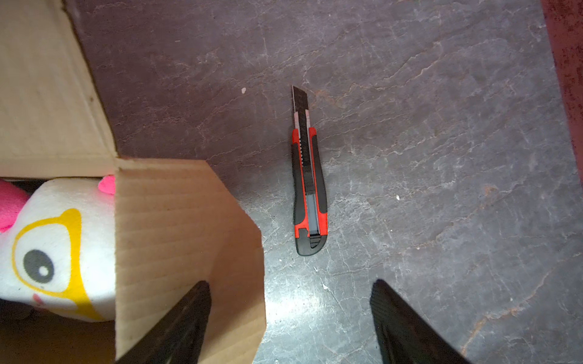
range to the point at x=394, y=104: 27.3 cm
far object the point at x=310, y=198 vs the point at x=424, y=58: the point at x=424, y=58
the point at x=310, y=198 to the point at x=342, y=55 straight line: 18.2 cm
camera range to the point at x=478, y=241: 26.9 cm
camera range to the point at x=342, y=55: 27.1 cm
